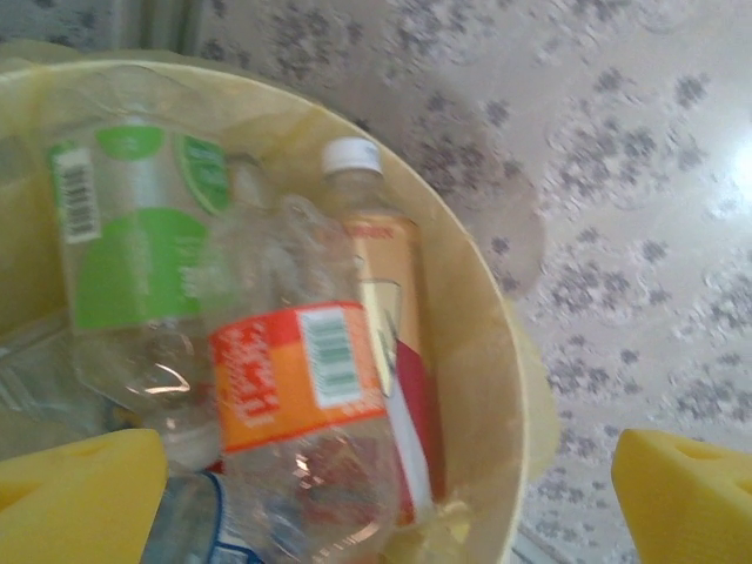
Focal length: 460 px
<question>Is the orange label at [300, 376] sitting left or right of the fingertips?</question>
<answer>left</answer>
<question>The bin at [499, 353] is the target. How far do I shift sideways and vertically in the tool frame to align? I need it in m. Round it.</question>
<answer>right: 0.06 meters, down: 0.06 meters</answer>
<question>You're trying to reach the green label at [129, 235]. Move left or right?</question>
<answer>left</answer>
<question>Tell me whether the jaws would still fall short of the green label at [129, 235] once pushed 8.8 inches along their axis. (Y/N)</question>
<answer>N</answer>
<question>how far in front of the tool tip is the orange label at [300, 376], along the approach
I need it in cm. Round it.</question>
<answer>5 centimeters</answer>
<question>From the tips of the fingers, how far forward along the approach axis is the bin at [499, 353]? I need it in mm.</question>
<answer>120 millimeters</answer>
